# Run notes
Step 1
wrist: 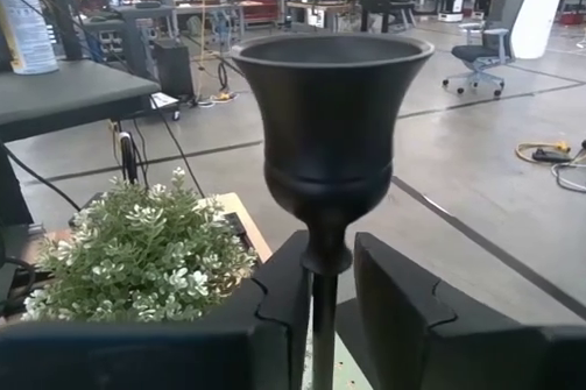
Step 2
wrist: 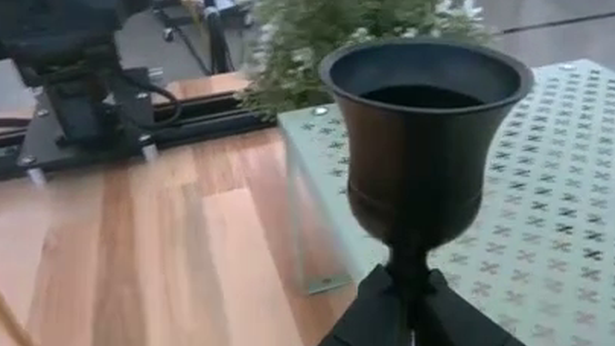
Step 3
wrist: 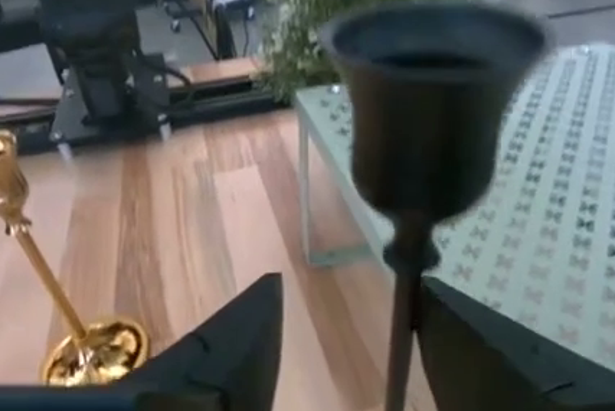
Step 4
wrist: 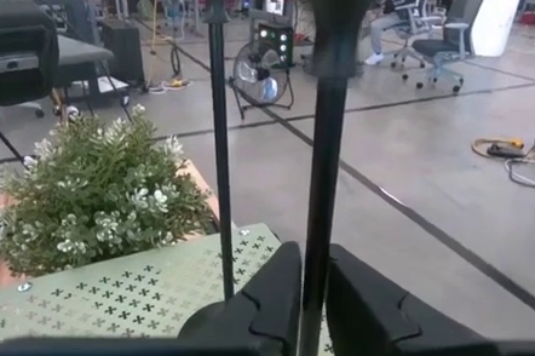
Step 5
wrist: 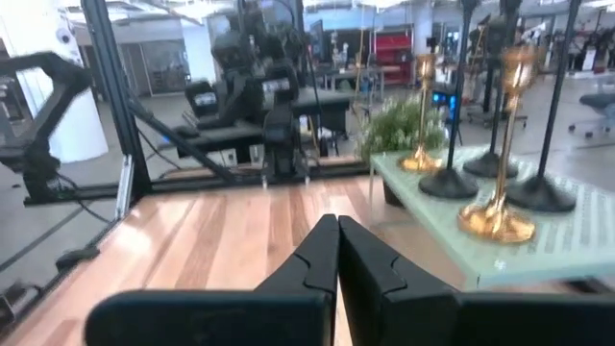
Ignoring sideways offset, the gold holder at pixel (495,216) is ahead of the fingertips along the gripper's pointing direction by 16.0 centimetres.
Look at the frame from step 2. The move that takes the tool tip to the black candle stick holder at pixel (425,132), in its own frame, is 0.0 centimetres right, 3.9 centimetres up and 1.6 centimetres back.
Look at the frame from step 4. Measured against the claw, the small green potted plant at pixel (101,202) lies left.
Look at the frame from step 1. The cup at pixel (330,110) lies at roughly 7.2 centimetres from the camera.
